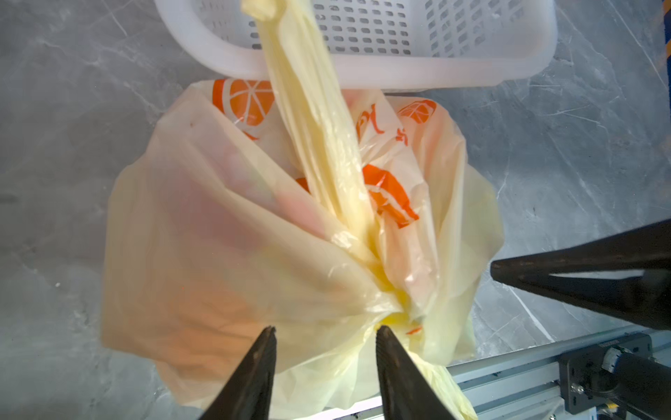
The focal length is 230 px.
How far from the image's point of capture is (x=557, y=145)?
1.097 feet

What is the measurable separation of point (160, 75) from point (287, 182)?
6.56 inches

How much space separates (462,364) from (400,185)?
0.27 metres

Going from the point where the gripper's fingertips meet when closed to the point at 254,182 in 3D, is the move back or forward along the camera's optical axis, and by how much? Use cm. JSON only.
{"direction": "forward", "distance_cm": 2.2}

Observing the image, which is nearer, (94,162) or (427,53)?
(94,162)

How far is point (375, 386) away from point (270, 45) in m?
0.23

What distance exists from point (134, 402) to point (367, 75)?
10.77 inches

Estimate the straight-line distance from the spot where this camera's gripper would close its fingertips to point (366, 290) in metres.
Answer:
0.03

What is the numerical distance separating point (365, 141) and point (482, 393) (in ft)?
1.08

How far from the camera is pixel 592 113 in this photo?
0.36 m

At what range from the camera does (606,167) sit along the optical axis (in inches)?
14.37

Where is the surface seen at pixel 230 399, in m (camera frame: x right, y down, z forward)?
(-0.025, 0.047, 0.061)

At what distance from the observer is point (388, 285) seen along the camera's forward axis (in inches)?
4.33

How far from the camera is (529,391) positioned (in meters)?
0.30

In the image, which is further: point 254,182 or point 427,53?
point 427,53

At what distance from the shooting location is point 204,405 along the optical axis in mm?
122

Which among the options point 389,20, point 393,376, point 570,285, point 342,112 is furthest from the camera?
point 389,20

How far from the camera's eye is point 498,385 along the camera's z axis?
0.942 feet

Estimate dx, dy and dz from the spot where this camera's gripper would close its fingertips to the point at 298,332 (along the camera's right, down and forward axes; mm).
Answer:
(-13, 4, 16)

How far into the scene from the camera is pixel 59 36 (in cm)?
17.5

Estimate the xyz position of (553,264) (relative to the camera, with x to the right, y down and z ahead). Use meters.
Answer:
(0.111, 0.027, 0.115)

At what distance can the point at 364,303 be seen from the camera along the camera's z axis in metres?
0.11

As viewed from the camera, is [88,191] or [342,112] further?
[88,191]

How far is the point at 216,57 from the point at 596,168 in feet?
1.72

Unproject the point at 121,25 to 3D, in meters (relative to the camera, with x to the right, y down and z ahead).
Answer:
(-0.164, -0.135, 0.187)

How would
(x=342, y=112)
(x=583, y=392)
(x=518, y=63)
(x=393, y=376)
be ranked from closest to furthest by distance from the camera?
(x=393, y=376) < (x=342, y=112) < (x=518, y=63) < (x=583, y=392)

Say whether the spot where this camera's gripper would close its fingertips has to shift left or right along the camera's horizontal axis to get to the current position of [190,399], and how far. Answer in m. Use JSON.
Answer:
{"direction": "left", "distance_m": 0.069}
